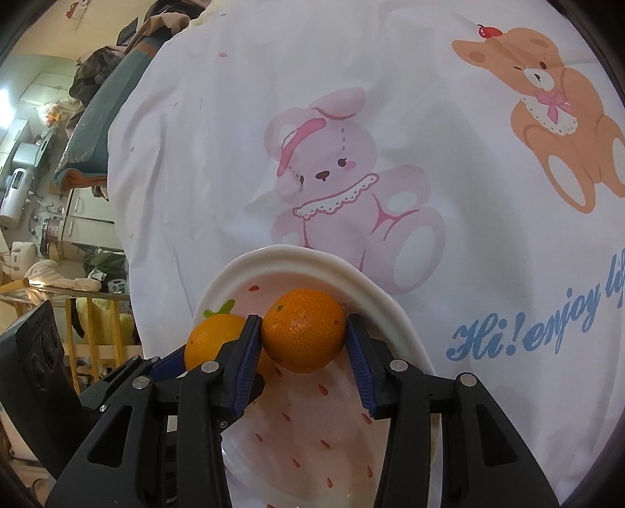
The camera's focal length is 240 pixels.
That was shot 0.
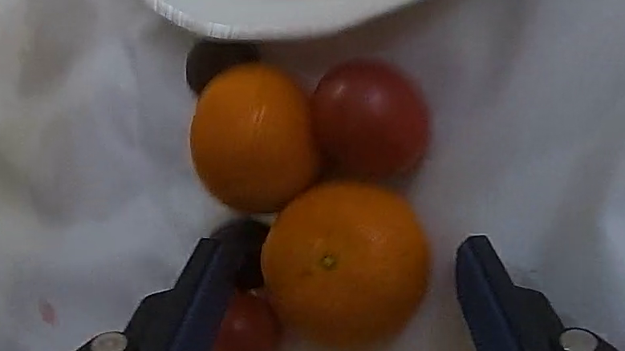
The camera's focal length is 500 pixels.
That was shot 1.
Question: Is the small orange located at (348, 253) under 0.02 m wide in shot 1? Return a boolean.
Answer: false

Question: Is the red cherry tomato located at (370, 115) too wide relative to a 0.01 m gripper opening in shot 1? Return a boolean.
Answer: true

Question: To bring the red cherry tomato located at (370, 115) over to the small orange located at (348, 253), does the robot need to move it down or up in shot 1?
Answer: down

